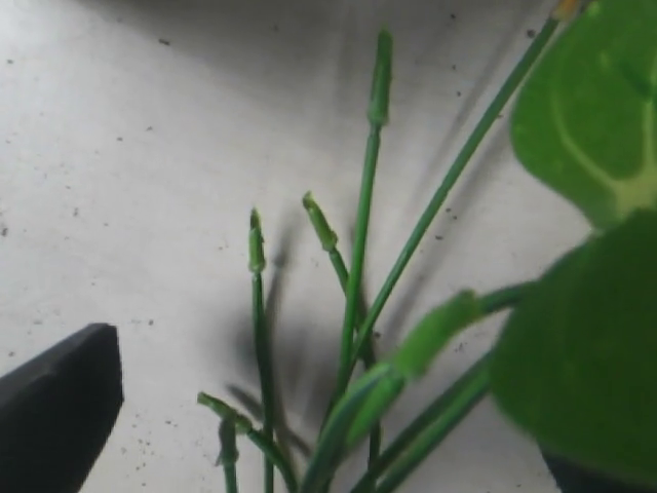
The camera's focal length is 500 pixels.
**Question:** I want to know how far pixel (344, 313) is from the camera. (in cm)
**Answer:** ~14.7 cm

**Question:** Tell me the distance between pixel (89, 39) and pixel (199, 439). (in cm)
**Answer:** ~12.0 cm

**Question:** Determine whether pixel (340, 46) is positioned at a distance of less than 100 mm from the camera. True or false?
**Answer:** False

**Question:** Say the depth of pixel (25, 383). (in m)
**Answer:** ~0.087 m

